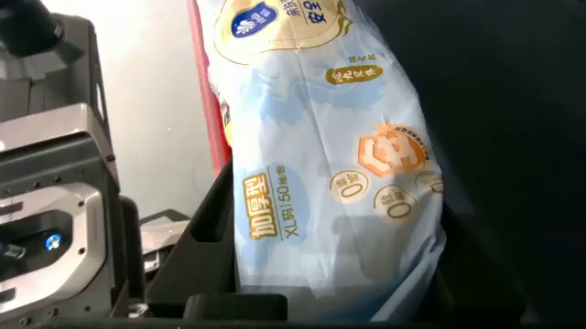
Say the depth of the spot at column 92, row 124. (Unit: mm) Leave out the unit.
360
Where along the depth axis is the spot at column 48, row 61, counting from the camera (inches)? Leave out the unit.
15.9
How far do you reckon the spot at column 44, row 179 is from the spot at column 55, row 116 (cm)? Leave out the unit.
7.9
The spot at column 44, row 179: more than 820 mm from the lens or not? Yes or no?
No.
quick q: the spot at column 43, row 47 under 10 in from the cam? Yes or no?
No.
